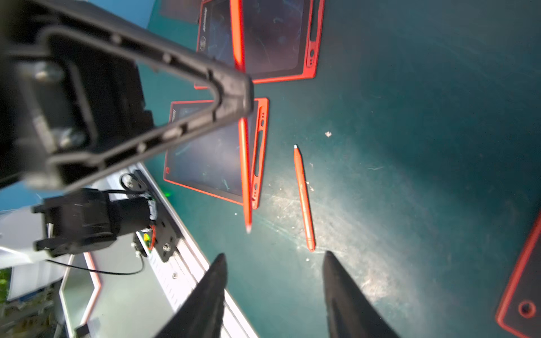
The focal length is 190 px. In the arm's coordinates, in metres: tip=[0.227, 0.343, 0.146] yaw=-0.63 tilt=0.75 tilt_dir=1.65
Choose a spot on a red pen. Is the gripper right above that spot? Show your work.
Red pen: pixel (301, 180)
Spot straight below the gripper: (334, 216)
Error right in the image ≈ -0.037 m
Error up in the image ≈ 0.037 m
Image right, in the arm's axes = (cos(yaw), sin(yaw)) = (cos(-0.63), sin(-0.63)) = (0.808, -0.589)
Image up, in the arm's axes = (-sin(yaw), cos(yaw)) = (0.589, 0.808)
Move = error right · image right + error up · image up = -0.037 · (0.808, -0.589) + 0.037 · (0.589, 0.808) = (-0.008, 0.052) m
New position = tip + move = (0.227, 0.343) + (-0.008, 0.052) = (0.219, 0.395) m
Distance to move = √((-0.008)² + 0.052²) = 0.053 m
Lined up (within 0.02 m)? 0.053 ≥ 0.02, so no
